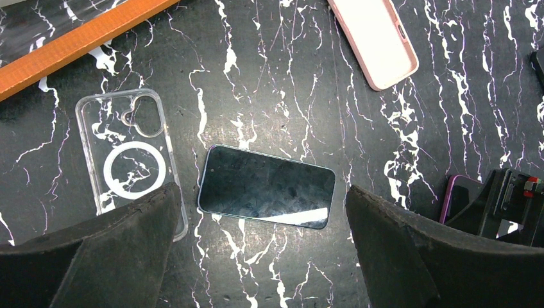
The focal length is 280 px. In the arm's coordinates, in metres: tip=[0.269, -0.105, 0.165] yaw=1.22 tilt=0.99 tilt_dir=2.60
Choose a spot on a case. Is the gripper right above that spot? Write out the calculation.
Case: at (129, 154)
Going straight down, the gripper lands at: (227, 185)
Gap right in the image ≈ -0.095 m
Gap up in the image ≈ 0.030 m
Image right, in the arm's axes = (cos(yaw), sin(yaw)) = (cos(1.22), sin(1.22)) = (0.344, 0.939)
Image up, in the arm's axes = (-sin(yaw), cos(yaw)) = (-0.939, 0.344)
Move = gap right × image right + gap up × image up = -0.095 × (0.344, 0.939) + 0.030 × (-0.939, 0.344) = (-0.061, -0.079) m
Target = tip + move = (0.269, -0.105) + (-0.061, -0.079) = (0.208, -0.184) m
Length of the move = √((-0.061)² + (-0.079)²) = 0.100 m
Lined up (within 0.02 m)? 0.100 ≥ 0.02, so no
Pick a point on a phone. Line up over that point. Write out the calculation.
Phone: at (259, 186)
Going straight down, the gripper lands at: (227, 185)
Gap right in the image ≈ 0.033 m
Gap up in the image ≈ -0.001 m
Image right, in the arm's axes = (cos(yaw), sin(yaw)) = (cos(1.22), sin(1.22)) = (0.344, 0.939)
Image up, in the arm's axes = (-sin(yaw), cos(yaw)) = (-0.939, 0.344)
Move = gap right × image right + gap up × image up = 0.033 × (0.344, 0.939) + (-0.001) × (-0.939, 0.344) = (0.012, 0.031) m
Target = tip + move = (0.269, -0.105) + (0.012, 0.031) = (0.281, -0.074) m
Length of the move = √(0.012² + 0.031²) = 0.033 m
Lined up already (within 0.02 m)? 0.033 ≥ 0.02, so no
